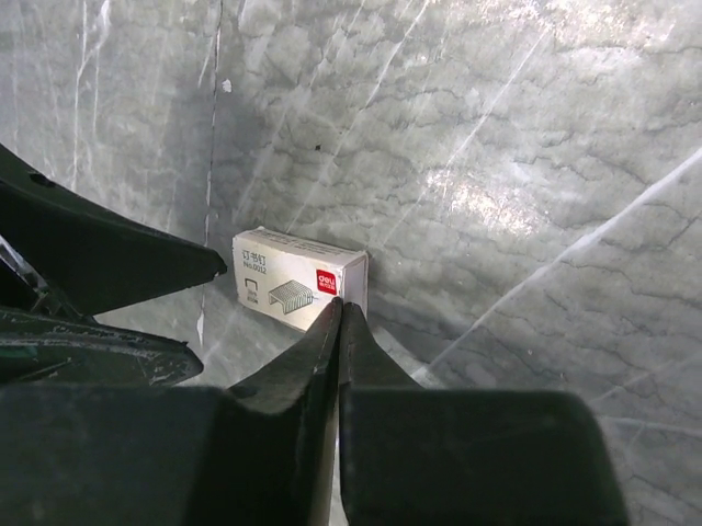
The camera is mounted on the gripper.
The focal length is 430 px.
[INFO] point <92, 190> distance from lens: 319 millimeters
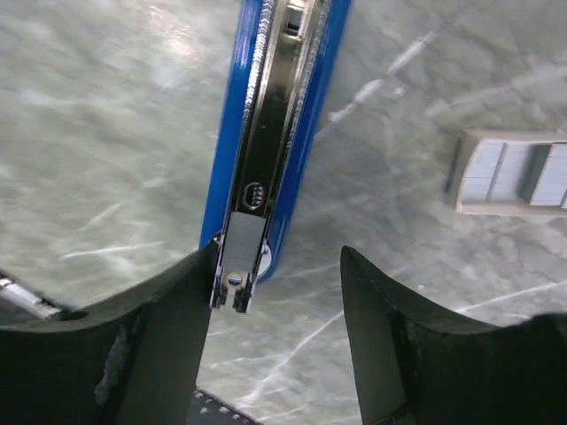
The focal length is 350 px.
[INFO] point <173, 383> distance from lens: 97 millimeters
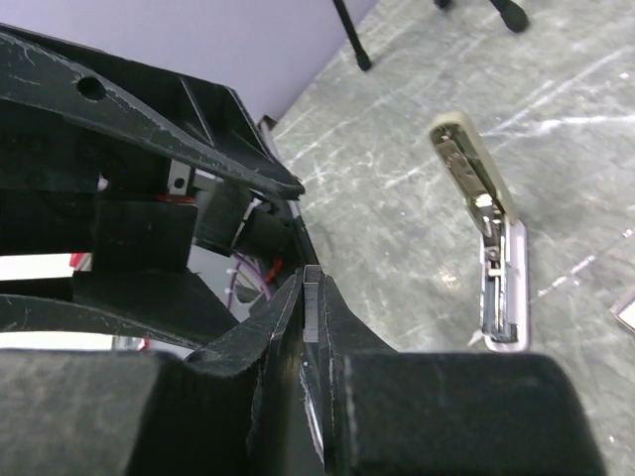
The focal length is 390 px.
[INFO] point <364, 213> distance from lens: 445 millimeters
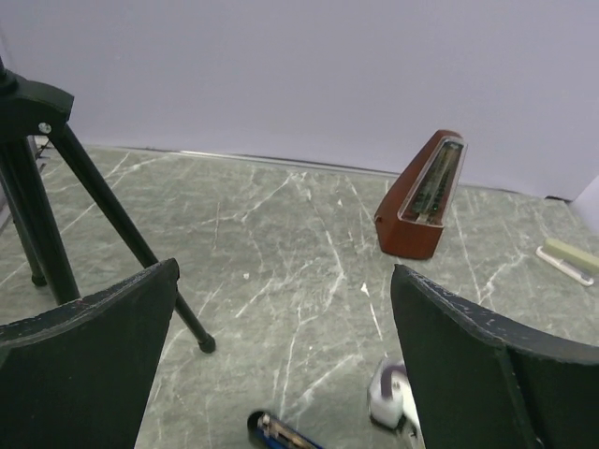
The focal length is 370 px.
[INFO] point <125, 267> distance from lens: 485 millimeters
